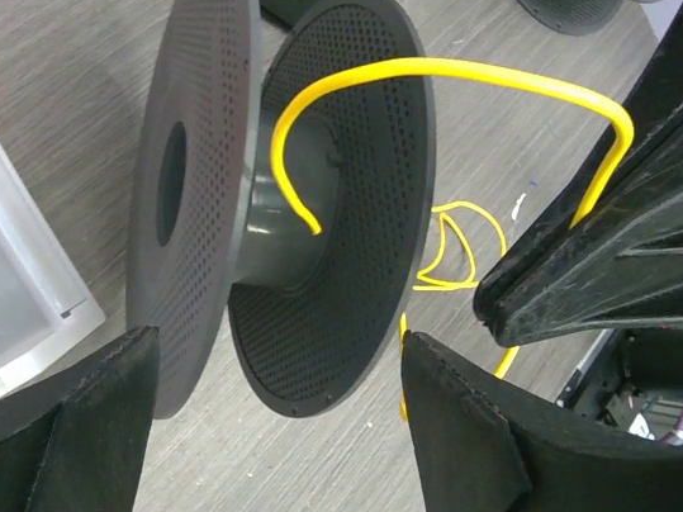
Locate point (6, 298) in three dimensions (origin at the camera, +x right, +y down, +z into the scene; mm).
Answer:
(-182, 23, 280)

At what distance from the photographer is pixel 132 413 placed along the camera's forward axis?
0.383 ft

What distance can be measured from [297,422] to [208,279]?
229mm

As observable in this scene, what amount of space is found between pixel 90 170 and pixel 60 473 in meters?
0.266

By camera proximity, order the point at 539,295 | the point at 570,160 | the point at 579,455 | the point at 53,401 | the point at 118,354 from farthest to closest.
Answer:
the point at 570,160 > the point at 539,295 > the point at 118,354 > the point at 53,401 > the point at 579,455

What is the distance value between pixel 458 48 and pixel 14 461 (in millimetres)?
465

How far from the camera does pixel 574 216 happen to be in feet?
0.473

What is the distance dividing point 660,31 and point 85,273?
0.620 meters

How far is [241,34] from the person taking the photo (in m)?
0.161

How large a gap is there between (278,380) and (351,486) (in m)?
0.192

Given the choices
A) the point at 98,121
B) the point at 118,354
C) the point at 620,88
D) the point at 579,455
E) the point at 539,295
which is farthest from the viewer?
the point at 620,88

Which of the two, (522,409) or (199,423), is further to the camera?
(199,423)

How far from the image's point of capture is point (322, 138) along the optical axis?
22.0 cm

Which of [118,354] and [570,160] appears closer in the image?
[118,354]

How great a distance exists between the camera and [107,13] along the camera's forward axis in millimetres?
321

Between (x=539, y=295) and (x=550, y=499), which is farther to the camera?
(x=539, y=295)

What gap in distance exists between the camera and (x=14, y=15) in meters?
0.294

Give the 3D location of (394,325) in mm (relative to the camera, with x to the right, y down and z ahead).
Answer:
(17, 23, 187)

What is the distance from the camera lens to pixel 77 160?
30.6 cm

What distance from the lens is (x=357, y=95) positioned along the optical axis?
212 millimetres

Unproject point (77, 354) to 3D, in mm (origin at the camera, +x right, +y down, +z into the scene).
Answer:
(-151, 56, 299)

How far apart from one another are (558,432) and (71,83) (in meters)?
0.322

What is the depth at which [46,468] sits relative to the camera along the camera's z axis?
0.244 feet
